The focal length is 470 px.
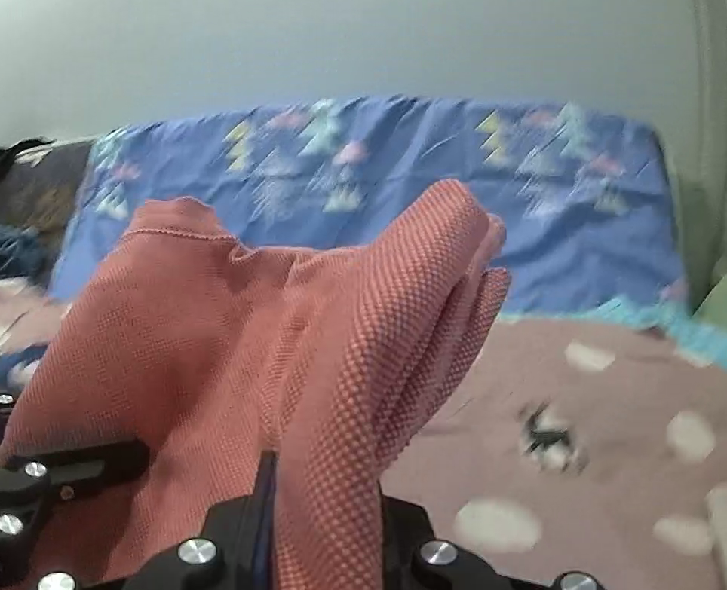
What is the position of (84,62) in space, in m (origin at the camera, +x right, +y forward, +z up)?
(-0.877, 1.180, 0.797)

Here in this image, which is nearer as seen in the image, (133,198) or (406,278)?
(406,278)

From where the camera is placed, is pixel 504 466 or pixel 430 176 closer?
pixel 504 466

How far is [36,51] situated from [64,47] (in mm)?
150

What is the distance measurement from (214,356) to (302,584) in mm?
118

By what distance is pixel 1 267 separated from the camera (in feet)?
3.100

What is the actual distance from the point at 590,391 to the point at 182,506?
0.518 meters

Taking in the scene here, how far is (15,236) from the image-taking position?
100.7cm

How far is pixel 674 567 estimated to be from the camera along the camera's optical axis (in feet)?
0.801

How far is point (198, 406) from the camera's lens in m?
0.164

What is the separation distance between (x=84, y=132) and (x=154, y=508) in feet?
4.875

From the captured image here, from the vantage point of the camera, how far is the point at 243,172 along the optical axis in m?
1.027

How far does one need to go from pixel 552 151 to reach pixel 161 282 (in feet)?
3.244

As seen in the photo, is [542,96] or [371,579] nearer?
[371,579]

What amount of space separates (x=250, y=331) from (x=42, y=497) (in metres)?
0.105

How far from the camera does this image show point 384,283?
0.104 m

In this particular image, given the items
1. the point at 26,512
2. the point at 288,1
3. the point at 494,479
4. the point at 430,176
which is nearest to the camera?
the point at 26,512

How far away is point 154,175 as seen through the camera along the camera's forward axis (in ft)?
3.492

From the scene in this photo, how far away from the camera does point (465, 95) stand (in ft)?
3.658

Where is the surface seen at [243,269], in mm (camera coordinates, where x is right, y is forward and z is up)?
(-55, 208, 12)

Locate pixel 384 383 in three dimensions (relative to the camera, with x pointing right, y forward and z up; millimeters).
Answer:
(4, 92, -18)

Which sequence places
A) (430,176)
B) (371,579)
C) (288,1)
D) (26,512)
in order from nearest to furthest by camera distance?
(371,579) → (26,512) → (430,176) → (288,1)

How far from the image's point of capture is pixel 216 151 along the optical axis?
41.18 inches
